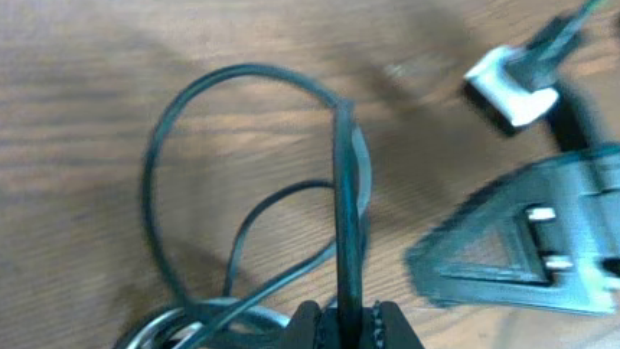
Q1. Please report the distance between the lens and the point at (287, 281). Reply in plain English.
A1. Estimated at 0.302 m.

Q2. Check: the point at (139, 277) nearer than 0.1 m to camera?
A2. no

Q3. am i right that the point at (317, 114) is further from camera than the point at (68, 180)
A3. yes

